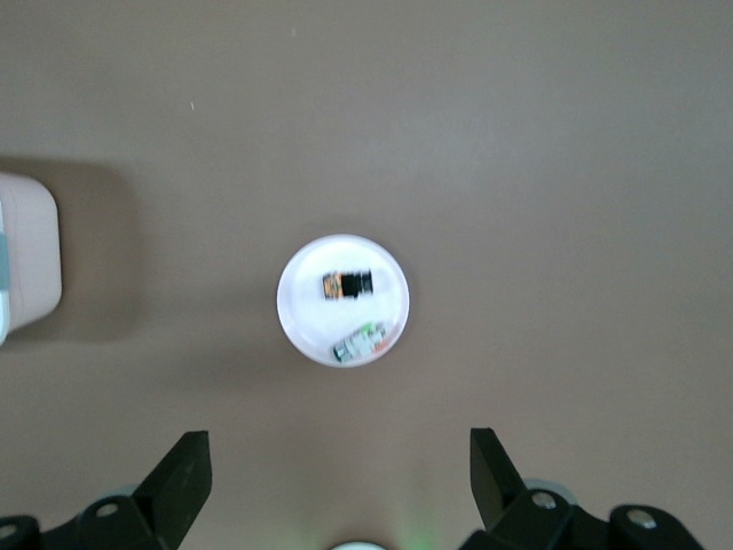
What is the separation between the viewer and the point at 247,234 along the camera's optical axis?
2.048ft

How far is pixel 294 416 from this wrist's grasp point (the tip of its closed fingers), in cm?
53.4

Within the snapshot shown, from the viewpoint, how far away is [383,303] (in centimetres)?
63.4

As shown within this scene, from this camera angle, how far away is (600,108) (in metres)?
0.60

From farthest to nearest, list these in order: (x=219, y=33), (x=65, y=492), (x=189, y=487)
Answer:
(x=65, y=492) → (x=219, y=33) → (x=189, y=487)

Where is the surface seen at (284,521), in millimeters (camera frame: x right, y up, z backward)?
(-133, -386, -693)

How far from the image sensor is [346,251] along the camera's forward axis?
0.62m

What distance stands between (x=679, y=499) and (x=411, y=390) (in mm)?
459

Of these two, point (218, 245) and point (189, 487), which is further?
point (218, 245)

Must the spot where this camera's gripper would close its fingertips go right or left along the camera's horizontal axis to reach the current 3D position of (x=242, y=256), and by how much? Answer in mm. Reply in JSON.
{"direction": "left", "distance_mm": 169}

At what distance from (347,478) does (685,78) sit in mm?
744

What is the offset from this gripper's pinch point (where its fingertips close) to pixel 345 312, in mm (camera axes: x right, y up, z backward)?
(-23, 9, -472)

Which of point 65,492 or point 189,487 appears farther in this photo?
point 65,492

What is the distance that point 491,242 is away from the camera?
62.5 cm

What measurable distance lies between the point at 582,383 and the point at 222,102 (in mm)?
653

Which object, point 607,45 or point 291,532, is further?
point 291,532

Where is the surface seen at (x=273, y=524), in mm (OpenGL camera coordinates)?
(-151, -390, -693)

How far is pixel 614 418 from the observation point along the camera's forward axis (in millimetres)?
666

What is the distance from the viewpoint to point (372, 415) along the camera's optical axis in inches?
26.21

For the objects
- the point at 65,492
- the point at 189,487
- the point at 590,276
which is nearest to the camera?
the point at 189,487

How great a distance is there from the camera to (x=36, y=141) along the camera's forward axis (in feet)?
1.99

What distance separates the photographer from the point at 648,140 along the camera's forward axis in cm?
60.3

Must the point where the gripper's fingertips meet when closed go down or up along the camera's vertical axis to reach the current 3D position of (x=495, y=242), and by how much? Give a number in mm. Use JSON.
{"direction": "up", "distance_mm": 108}

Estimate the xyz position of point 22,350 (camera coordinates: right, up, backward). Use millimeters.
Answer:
(-514, -108, -650)

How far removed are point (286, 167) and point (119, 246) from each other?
10.46 inches

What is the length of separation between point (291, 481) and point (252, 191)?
442mm

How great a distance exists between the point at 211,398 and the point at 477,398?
1.304 feet
